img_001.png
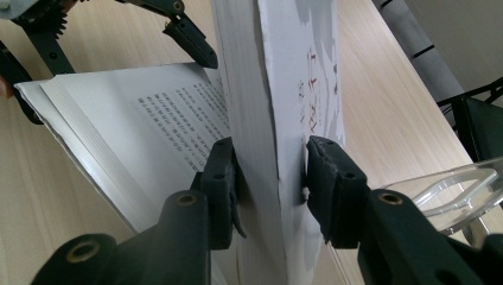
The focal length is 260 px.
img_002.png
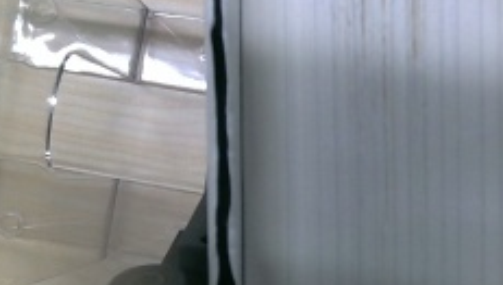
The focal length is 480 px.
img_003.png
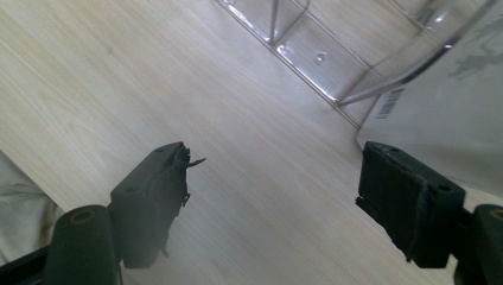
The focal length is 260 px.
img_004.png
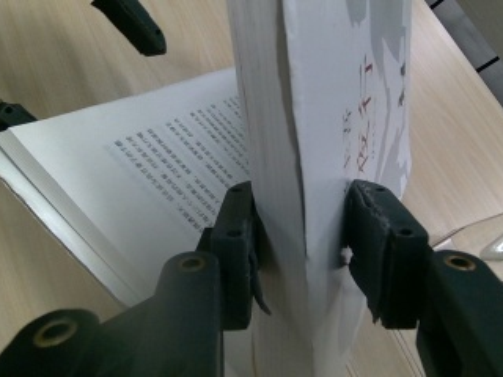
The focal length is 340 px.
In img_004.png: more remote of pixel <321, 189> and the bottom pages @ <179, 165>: the bottom pages @ <179, 165>
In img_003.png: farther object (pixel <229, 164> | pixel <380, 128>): pixel <229, 164>
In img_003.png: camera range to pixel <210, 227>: 0.247m
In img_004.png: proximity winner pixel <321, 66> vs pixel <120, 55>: pixel <321, 66>
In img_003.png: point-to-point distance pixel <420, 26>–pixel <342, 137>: 0.117m
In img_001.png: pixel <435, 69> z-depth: 1.460m
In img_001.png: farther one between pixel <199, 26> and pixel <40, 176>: pixel <199, 26>
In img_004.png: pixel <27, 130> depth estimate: 0.134m
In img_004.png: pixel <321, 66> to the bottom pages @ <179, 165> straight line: 0.101m
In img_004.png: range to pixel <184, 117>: 0.184m
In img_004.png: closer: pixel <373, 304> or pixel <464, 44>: pixel <373, 304>
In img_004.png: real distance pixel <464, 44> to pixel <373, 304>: 1.878m
